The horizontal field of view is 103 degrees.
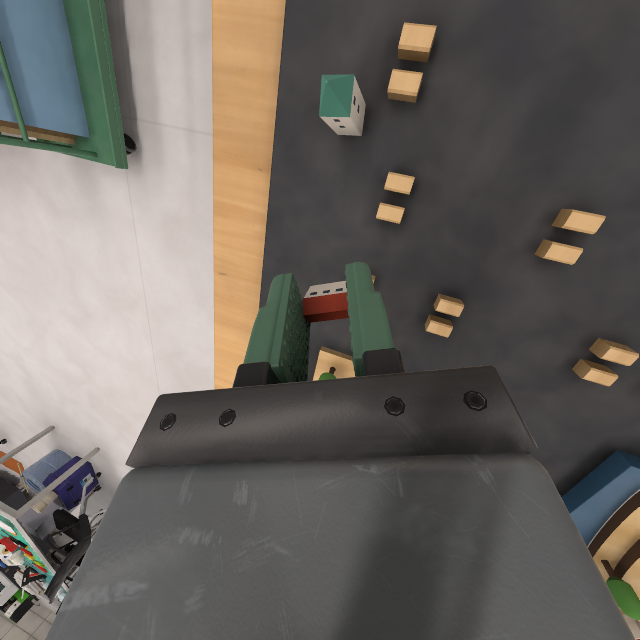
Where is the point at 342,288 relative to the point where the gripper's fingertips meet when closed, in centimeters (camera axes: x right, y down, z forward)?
(0.9, -0.5, 0.5)

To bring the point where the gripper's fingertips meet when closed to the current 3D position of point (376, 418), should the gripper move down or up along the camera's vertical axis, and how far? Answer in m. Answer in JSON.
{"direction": "down", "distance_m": 0.035}

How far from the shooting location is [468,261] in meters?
0.216

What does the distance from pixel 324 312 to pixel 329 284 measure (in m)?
0.031

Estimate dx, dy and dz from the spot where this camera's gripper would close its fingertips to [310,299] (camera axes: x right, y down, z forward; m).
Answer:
(-0.008, 0.001, 0.000)

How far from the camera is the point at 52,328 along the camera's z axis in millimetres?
2019

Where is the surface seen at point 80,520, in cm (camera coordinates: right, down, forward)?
(-248.1, 207.7, 261.1)

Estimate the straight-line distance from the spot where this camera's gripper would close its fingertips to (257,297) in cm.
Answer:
19.1

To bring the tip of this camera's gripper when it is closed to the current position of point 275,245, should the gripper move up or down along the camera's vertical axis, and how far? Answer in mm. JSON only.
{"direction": "up", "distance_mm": 65}

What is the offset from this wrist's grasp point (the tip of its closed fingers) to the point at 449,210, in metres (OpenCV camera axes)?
(0.102, -0.077, 0.074)

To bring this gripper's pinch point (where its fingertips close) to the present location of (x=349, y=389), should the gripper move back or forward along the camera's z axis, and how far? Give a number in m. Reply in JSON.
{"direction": "back", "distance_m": 0.066}

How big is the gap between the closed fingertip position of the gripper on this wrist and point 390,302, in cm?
13.7

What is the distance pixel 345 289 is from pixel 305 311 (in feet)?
0.081

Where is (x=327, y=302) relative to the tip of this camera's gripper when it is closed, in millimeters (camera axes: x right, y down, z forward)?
(1, 3, -3)

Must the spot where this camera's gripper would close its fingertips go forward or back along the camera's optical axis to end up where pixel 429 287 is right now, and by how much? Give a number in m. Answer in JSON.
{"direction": "forward", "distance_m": 0.103}

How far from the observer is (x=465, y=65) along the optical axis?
16.9 cm

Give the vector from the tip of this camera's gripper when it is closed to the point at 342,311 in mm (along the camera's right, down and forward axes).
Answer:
(8, 7, -5)

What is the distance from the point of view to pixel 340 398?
64mm

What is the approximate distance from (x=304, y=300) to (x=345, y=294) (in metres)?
0.021

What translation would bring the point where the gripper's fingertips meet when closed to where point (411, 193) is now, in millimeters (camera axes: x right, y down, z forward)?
(72, -92, 77)
